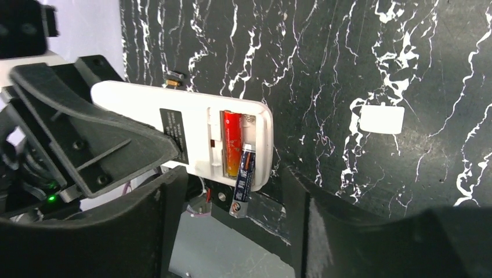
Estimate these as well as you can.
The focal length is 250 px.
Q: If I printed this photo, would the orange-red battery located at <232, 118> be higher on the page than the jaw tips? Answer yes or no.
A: yes
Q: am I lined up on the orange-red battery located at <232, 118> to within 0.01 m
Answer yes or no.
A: no
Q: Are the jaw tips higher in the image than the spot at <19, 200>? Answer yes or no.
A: yes
